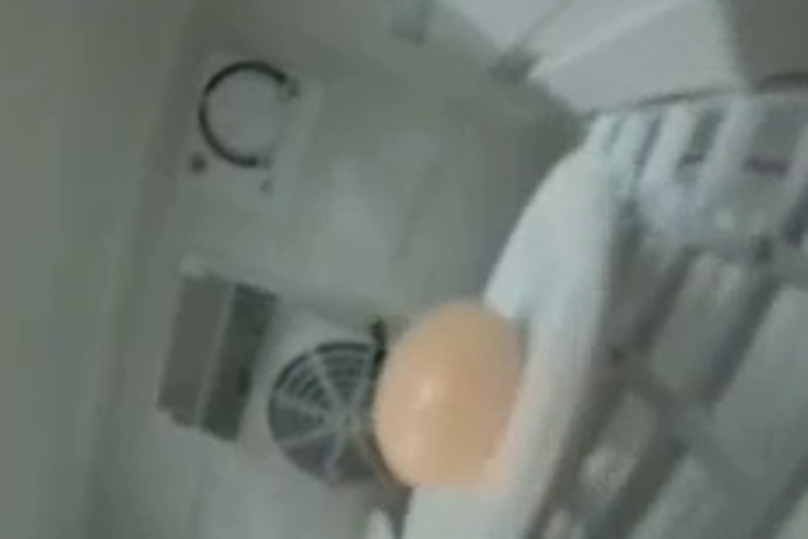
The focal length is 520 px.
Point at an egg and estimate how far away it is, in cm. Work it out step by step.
Location: (449, 393)
Opposite edges: (414, 487), (476, 301)
Size in the image = √((476 - 414)² + (487 - 301)²) = 196 px
True size ≈ 5.4 cm
Depth = focal length × true size / size in the image = 520 × 5.4 / 196 = 14.3 cm
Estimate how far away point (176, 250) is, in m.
0.229
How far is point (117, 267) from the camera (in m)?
0.223
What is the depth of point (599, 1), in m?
0.096
